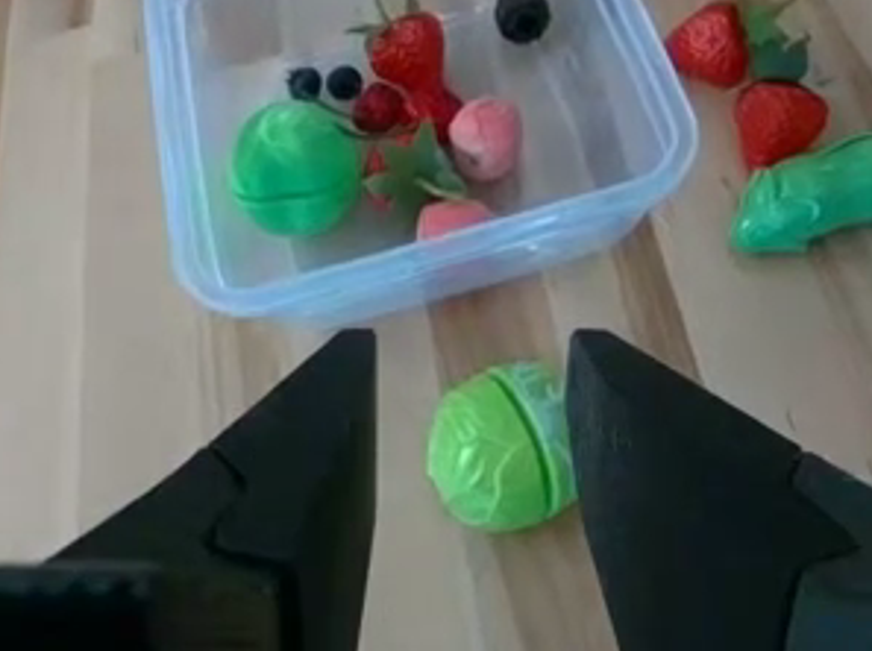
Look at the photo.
**Tracing a straight line with your finger from the red strawberry at x=779, y=107 toward the green ball-shaped toy at x=497, y=435, do you move left or right?**
left

**Would light from a torch held at the red strawberry at x=779, y=107 have to travel right or left across the picture to reach the small dark berry at x=524, y=13?**
left

**If the image is read out row by row starting from the top, is the green ball-shaped toy at x=497, y=435 reached before the small dark berry at x=524, y=13?**
no

